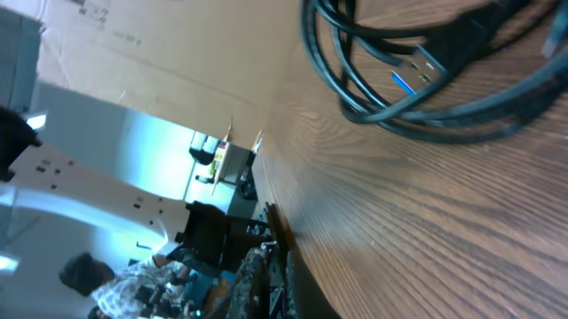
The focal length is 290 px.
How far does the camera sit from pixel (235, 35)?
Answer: 33.7 inches.
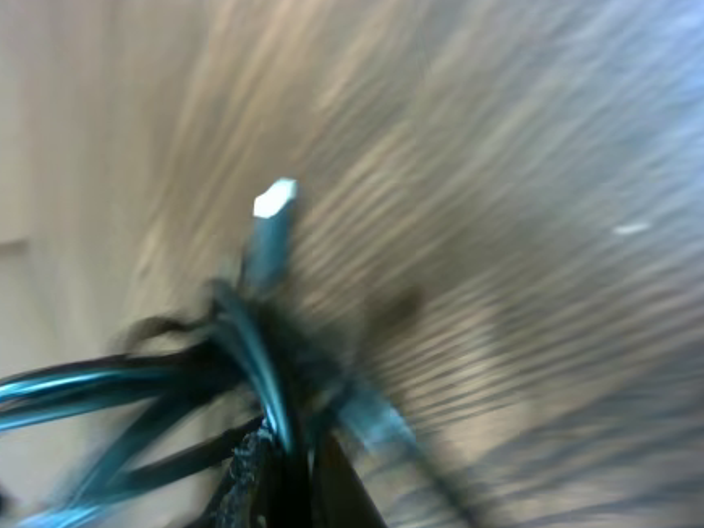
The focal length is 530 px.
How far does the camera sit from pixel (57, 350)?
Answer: 34.4 inches.
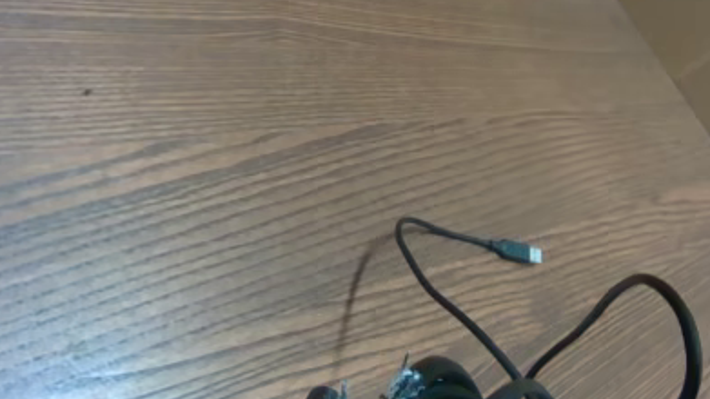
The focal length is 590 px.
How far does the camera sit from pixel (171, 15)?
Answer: 16.0 inches.
